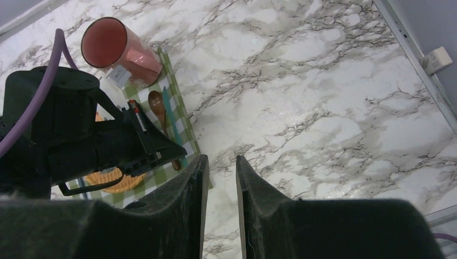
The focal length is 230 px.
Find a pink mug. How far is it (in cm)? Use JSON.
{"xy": [115, 50], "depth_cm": 37.0}
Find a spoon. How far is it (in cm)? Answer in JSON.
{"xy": [154, 97], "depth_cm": 45.8}
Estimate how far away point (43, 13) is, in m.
0.569
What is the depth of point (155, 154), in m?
0.323
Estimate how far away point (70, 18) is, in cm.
54.7
